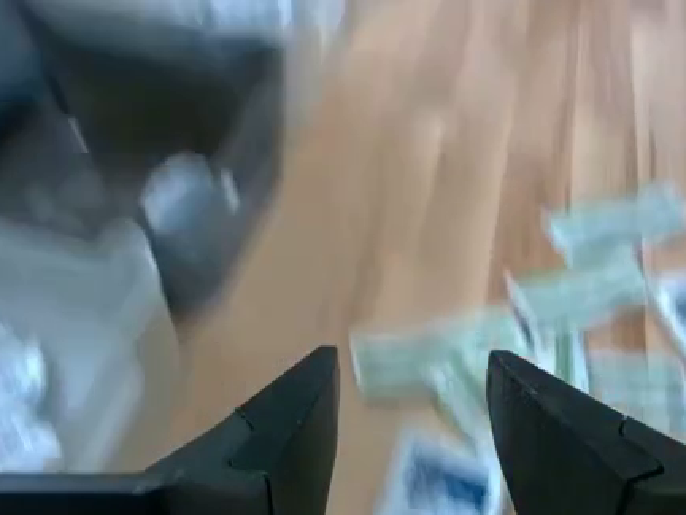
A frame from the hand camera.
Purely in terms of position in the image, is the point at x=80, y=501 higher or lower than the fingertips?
In the image, the point at x=80, y=501 appears lower than the fingertips.

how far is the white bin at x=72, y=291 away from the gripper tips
198 mm away.

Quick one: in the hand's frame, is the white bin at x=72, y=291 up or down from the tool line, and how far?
You'd move 26 mm down.

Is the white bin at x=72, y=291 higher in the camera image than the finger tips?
Yes.

